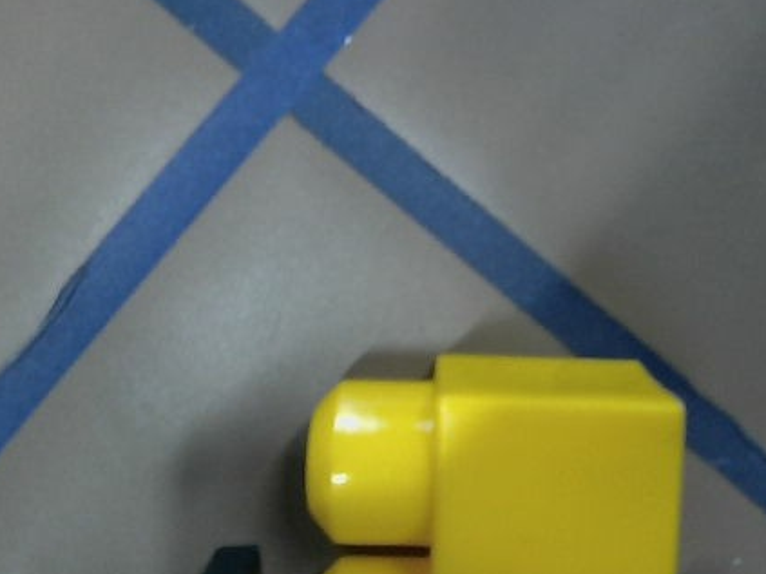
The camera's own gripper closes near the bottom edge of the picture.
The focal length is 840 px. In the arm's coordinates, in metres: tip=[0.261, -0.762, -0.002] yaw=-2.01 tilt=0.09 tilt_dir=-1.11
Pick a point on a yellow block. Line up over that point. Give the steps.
Yellow block: pixel (527, 526)
Going straight down, the gripper lands at: (524, 558)
Error right in the image ≈ -0.003 m
Error up in the image ≈ 0.018 m
Image right, in the arm's axes = (cos(yaw), sin(yaw)) = (cos(-2.01), sin(-2.01)) = (-0.425, -0.905)
Image up, in the arm's axes = (-sin(yaw), cos(yaw)) = (0.905, -0.425)
Move = error right * image right + error up * image up = -0.003 * (-0.425, -0.905) + 0.018 * (0.905, -0.425) = (0.018, -0.005) m
New position = tip + move = (0.261, -0.762) + (0.018, -0.005) = (0.279, -0.767) m
Distance to move = sqrt(0.018^2 + (-0.005)^2) = 0.019 m
Lined up already (within 0.02 m)? 0.019 < 0.02, so yes
